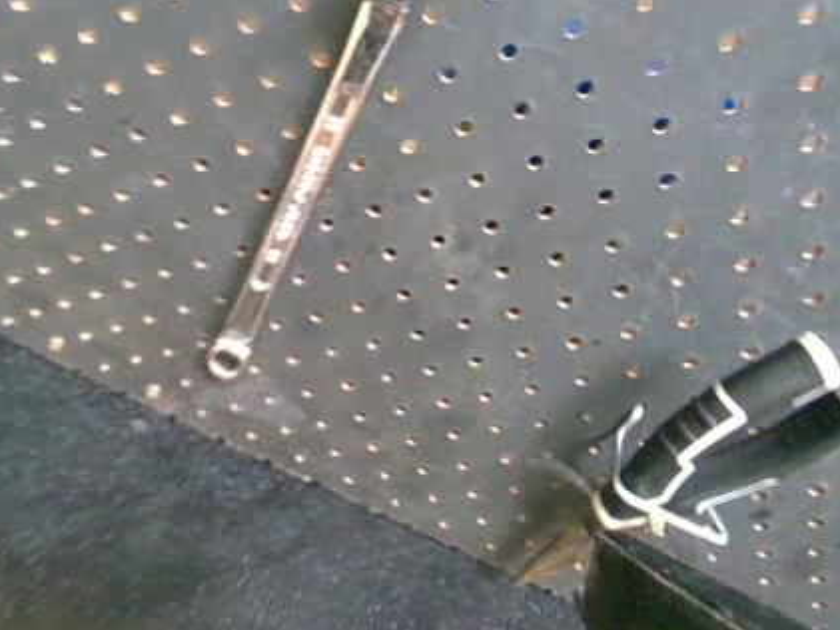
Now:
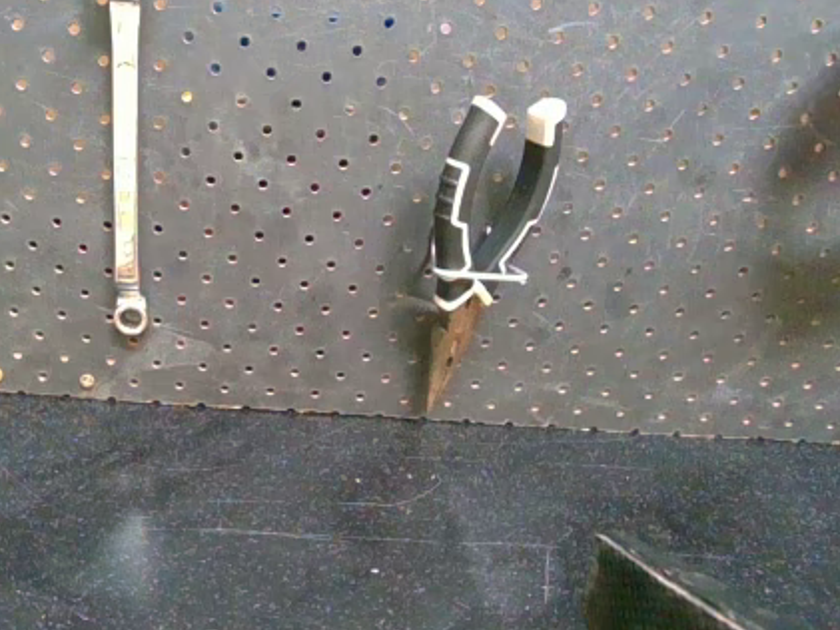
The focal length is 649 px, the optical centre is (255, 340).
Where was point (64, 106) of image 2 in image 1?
[246, 96]
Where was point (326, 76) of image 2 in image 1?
[605, 194]
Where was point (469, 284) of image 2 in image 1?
[649, 514]
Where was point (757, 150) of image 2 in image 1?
out of view
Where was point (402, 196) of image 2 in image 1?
[617, 363]
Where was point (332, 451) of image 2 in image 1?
[391, 582]
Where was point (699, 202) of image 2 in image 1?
out of view
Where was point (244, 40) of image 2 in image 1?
[522, 107]
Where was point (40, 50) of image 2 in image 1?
[240, 14]
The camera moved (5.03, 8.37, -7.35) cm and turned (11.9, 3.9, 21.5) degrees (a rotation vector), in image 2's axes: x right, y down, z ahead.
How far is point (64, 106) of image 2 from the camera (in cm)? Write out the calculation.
Match in image 1: (246, 96)
Lens distortion: small
With the camera's turn undone = (246, 96) rotated by (-11.9, -3.9, -21.5) degrees = (143, 264)
Disparity in y = 264 - 106 = 158 px
Pixels from centre = 264 - 340 = -76 px
Depth = (focal length * move down - pixels from centre * move ahead) / disparity = (649 * 8.37 - (-76) * (-7.35)) / 158 = (5432.13 - 558.6) / 158 = 4873.53 / 158 = 30.8 cm
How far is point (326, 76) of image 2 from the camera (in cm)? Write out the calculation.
Match in image 1: (605, 194)
Lens distortion: small
With the camera's turn undone = (605, 194) rotated by (-11.9, -3.9, -21.5) degrees = (490, 229)
Disparity in x = 490 - 326 = 164 px
Pixels from centre = 490 - 255 = 235 px
Depth = (focal length * move right - pixels from centre * move ahead) / disparity = (649 * 5.03 - 235 * (-7.35)) / 164 = (3264.47 - (-1727.25)) / 164 = 4991.72 / 164 = 30.4 cm
